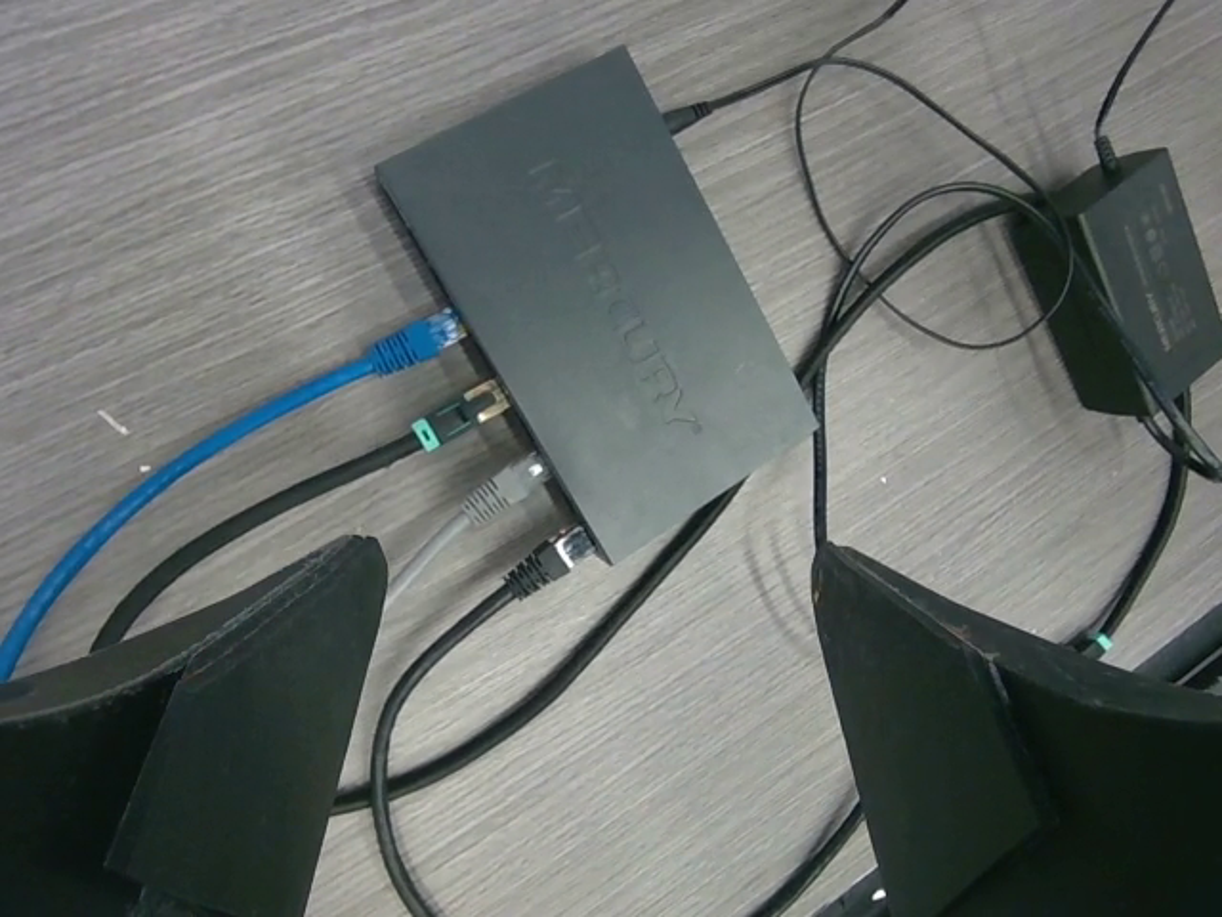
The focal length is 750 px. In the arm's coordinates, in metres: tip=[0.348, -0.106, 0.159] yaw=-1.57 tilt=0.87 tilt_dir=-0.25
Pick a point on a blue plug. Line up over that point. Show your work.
Blue plug: pixel (424, 344)
Spot straight below the gripper: (499, 497)
Error right in the picture ≈ -0.026 m
Error up in the picture ≈ 0.053 m
Picture right, in the arm's axes = (cos(yaw), sin(yaw)) = (cos(-1.57), sin(-1.57)) = (0.001, -1.000)
Picture up, in the arm's axes = (-sin(yaw), cos(yaw)) = (1.000, 0.001)
Move = error right × picture right + error up × picture up = -0.026 × (0.001, -1.000) + 0.053 × (1.000, 0.001) = (0.053, 0.026) m
New position = tip + move = (0.348, -0.106) + (0.053, 0.026) = (0.401, -0.080) m
Distance to move = √(0.053² + 0.026²) = 0.059 m
Lined up already (within 0.02 m)? 0.059 ≥ 0.02, so no
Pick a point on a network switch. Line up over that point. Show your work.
Network switch: pixel (594, 344)
Spot straight below the gripper: (499, 497)
Error right in the picture ≈ 0.033 m
Error up in the picture ≈ 0.054 m
Picture right, in the arm's axes = (cos(yaw), sin(yaw)) = (cos(-1.57), sin(-1.57)) = (0.001, -1.000)
Picture up, in the arm's axes = (-sin(yaw), cos(yaw)) = (1.000, 0.001)
Move = error right × picture right + error up × picture up = 0.033 × (0.001, -1.000) + 0.054 × (1.000, 0.001) = (0.054, -0.033) m
New position = tip + move = (0.348, -0.106) + (0.054, -0.033) = (0.402, -0.139) m
Distance to move = √(0.054² + (-0.033)²) = 0.063 m
Lined up already (within 0.02 m)? 0.063 ≥ 0.02, so no
